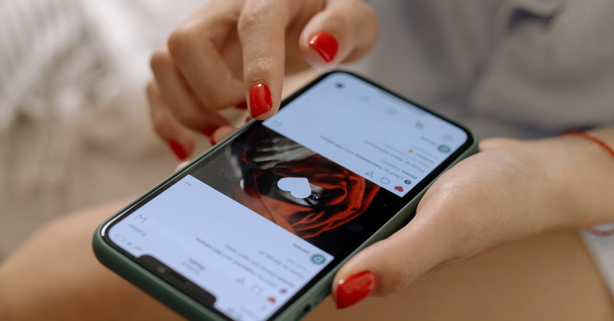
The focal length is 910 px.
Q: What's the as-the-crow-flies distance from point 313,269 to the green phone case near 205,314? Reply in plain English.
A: Somewhere around 0.046 m.
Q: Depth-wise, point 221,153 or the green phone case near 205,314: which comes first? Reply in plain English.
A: That would be the green phone case near 205,314.
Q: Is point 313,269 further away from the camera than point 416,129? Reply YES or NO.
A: NO
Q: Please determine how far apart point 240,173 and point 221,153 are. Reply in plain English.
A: Somewhere around 0.015 m.
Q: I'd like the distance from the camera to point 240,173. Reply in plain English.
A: Looks like 0.388 m.
